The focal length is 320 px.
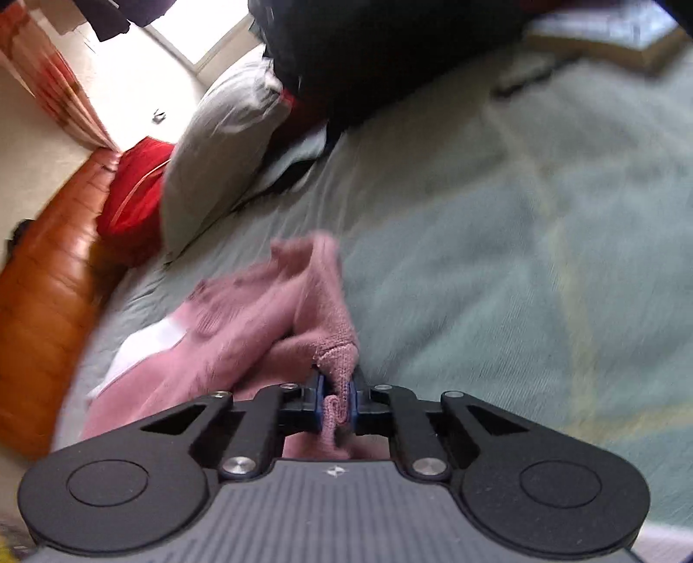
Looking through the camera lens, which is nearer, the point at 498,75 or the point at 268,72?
the point at 498,75

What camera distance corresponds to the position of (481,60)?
0.959ft

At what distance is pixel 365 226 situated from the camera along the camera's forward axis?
243 millimetres

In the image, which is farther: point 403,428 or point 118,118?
point 118,118

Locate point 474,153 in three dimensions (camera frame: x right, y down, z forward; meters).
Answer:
(0.104, -0.107, 0.207)

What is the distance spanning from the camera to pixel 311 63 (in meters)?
0.28

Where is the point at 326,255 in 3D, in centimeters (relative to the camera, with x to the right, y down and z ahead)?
(-0.5, -2.4, 18.6)

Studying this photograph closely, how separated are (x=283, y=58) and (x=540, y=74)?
0.28 m

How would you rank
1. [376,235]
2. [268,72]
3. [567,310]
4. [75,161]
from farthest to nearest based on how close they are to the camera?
1. [75,161]
2. [268,72]
3. [376,235]
4. [567,310]

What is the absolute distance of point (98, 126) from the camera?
119.7cm

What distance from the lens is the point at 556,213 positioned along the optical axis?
0.14m

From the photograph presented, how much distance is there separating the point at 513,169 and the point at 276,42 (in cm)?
33.2

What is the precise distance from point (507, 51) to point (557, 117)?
20.7 centimetres

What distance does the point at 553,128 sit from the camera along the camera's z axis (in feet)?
0.56

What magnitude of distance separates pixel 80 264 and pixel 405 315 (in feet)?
4.92

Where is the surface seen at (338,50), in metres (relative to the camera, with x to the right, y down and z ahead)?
(0.004, -0.263, 0.271)

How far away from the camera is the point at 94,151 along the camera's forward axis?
4.089 feet

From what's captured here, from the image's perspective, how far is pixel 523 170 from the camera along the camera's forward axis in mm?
168

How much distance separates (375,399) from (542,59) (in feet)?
1.26

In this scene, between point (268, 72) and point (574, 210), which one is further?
point (268, 72)

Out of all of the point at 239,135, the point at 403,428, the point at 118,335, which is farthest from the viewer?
the point at 118,335

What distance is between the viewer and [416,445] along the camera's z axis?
63 mm

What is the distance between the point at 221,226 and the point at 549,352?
53.2 cm
